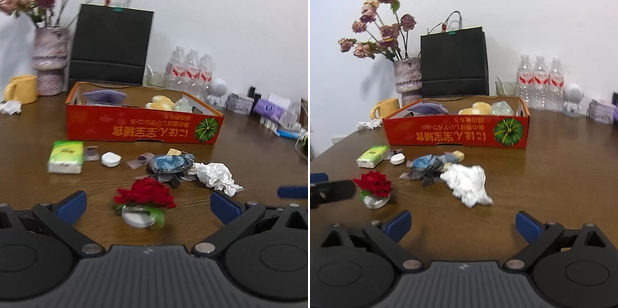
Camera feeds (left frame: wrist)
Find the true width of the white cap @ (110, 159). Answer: Around 2.9 centimetres across.
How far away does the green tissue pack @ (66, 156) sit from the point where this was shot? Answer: 25.9 centimetres.
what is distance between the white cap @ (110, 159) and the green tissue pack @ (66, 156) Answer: That's roughly 6.7 centimetres.
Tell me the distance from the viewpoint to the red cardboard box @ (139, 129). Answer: It's roughly 36.6 centimetres from the lens.
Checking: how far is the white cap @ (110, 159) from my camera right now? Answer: Estimated at 29.0 centimetres.
